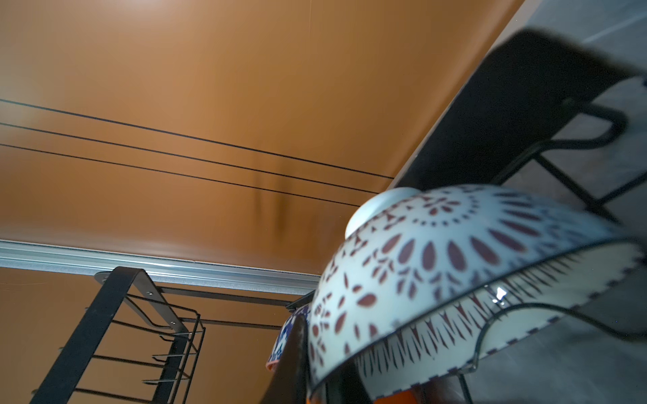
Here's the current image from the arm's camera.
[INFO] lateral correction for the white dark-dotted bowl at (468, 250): right
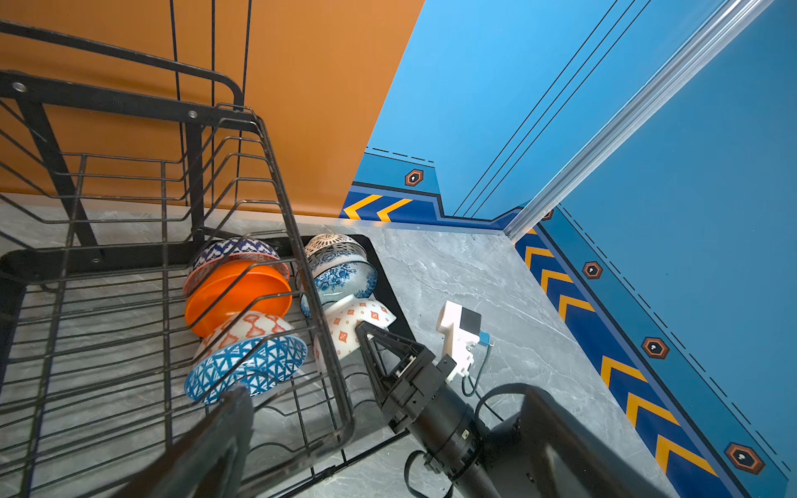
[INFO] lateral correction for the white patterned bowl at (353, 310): left
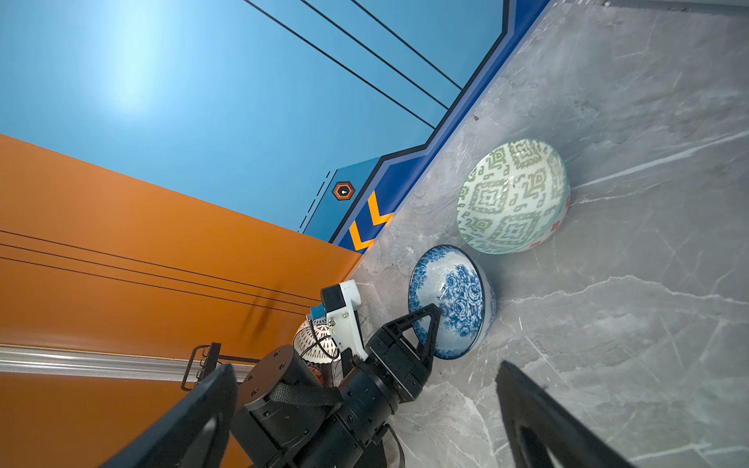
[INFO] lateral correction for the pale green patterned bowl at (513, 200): right
